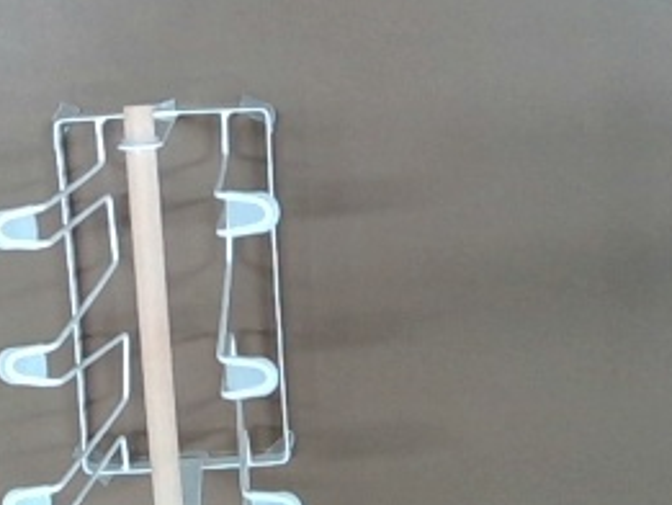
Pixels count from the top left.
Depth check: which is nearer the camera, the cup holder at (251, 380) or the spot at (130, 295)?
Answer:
The cup holder at (251, 380).
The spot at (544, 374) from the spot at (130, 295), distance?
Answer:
Approx. 27.0 cm.
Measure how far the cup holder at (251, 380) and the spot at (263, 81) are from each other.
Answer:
Approx. 21.0 cm.
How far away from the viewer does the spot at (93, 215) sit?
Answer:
Approx. 61.1 cm.
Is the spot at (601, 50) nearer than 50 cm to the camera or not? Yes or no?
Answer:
No.
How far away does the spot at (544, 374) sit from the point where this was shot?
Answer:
Approx. 66.2 cm.
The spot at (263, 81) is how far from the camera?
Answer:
Approx. 60.5 cm.
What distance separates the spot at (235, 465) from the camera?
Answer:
Approx. 64.4 cm.
